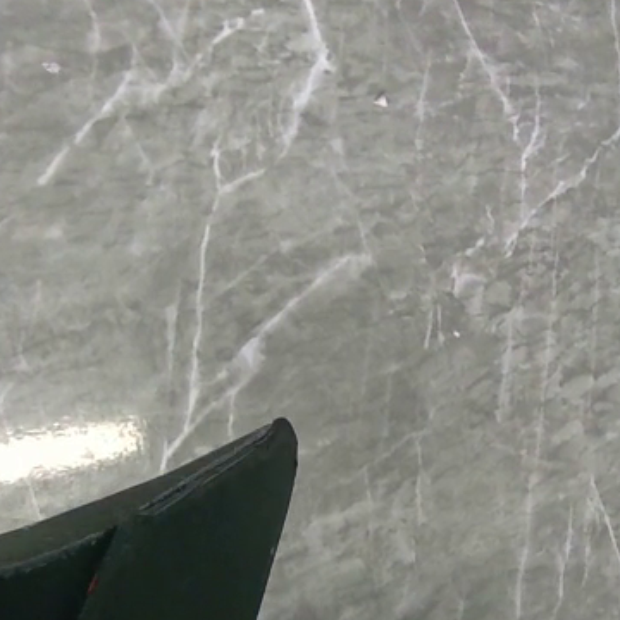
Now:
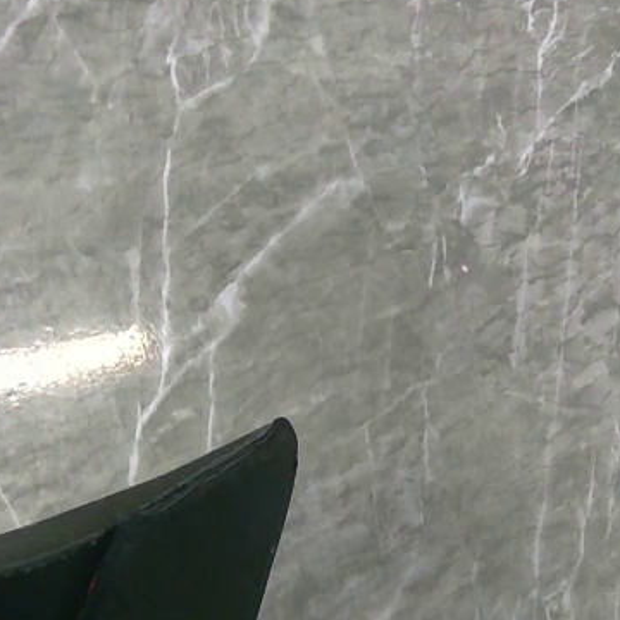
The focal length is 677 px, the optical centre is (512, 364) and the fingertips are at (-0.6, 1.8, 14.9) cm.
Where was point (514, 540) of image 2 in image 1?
[498, 581]
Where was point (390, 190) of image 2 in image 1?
[393, 265]
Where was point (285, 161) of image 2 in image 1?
[305, 237]
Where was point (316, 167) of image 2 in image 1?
[330, 244]
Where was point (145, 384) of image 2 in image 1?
[173, 422]
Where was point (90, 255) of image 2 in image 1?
[134, 309]
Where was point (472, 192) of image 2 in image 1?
[464, 269]
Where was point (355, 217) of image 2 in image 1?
[363, 287]
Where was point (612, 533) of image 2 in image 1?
[588, 579]
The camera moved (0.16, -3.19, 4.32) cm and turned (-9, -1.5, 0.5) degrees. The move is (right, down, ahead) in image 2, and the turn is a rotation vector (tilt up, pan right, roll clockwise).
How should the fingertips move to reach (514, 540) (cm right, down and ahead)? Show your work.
In image 1: (498, 581)
Lens distortion: small
Corrected for the turn = (498, 581) rotated by (9, 1.5, -0.5) degrees = (517, 468)
Parallax in y = 468 - 540 = -72 px
Pixels from centre = 468 - 364 = 104 px
Depth = (focal length * move down - pixels from centre * move ahead) / parallax = (677 * (-3.19) - 104 * 4.32) / (-72) = (-2159.63 - 449.28) / (-72) = -2608.91 / (-72) = 36.2 cm
Right of the camera = (x - centre x) * depth / focal length = (514 - 512) * 36.2 / 677 = 0.1 cm
Down from the camera = (y - centre y) * depth / focal length = (540 - 364) * 36.2 / 677 = 9.4 cm
Offset = (right, down, depth) - fingertips = (0.1, 9.4, 36.2) - (-0.6, 1.8, 14.9) = (0.7, 7.6, 21.3) cm
Would the fingertips close on that exact spot? no
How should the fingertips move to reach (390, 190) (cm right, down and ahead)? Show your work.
In image 1: (393, 265)
Lens distortion: small
Corrected for the turn = (393, 265) rotated by (9, 1.5, -0.5) degrees = (406, 155)
Parallax in y = 155 - 190 = -35 px
Pixels from centre = 155 - 364 = -209 px
Depth = (focal length * move down - pixels from centre * move ahead) / parallax = (677 * (-3.19) - (-209) * 4.32) / (-35) = (-2159.63 - (-902.88)) / (-35) = -1256.75 / (-35) = 35.9 cm
Right of the camera = (x - centre x) * depth / focal length = (390 - 512) * 35.9 / 677 = -6.5 cm
Down from the camera = (y - centre y) * depth / focal length = (190 - 364) * 35.9 / 677 = -9.2 cm
Offset = (right, down, depth) - fingertips = (-6.5, -9.2, 35.9) - (-0.6, 1.8, 14.9) = (-5.9, -11.0, 21.0) cm
Would the fingertips close on that exact spot? no
